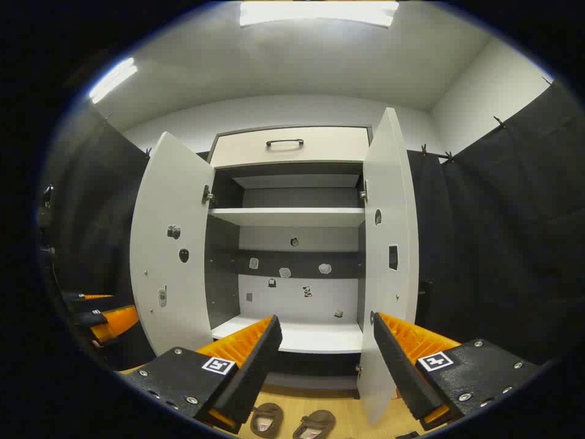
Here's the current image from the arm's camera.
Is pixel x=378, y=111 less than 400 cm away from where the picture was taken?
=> yes
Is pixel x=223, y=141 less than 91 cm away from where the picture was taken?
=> yes
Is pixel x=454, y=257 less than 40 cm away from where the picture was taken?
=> no
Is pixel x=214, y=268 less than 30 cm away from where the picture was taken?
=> no
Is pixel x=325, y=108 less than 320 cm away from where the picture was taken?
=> yes
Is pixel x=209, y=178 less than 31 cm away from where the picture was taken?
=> no
